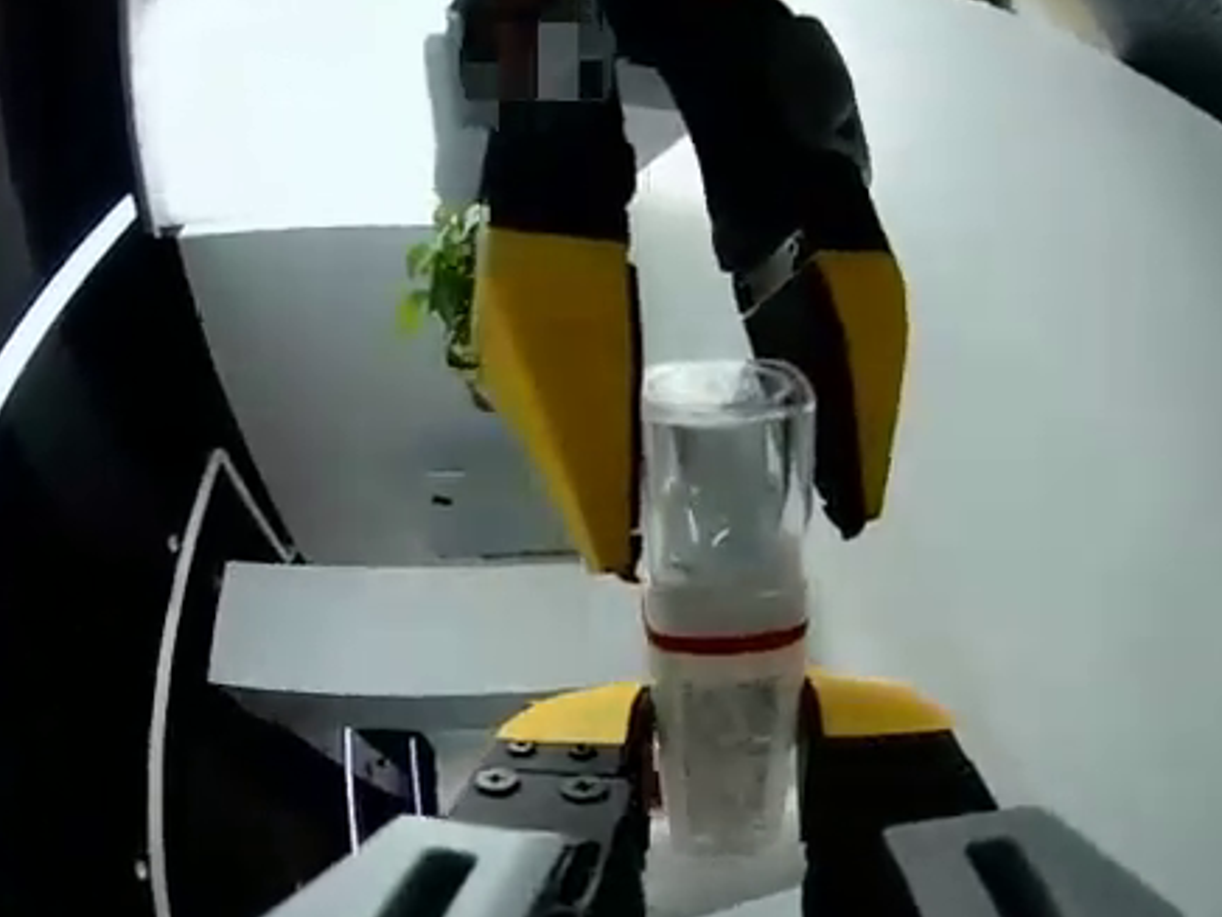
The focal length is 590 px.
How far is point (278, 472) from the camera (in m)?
3.040
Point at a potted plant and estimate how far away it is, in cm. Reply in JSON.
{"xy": [441, 265], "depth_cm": 89.0}
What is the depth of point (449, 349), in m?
0.924
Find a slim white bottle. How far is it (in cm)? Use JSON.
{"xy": [727, 424], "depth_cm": 8.2}
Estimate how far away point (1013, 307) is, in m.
0.190
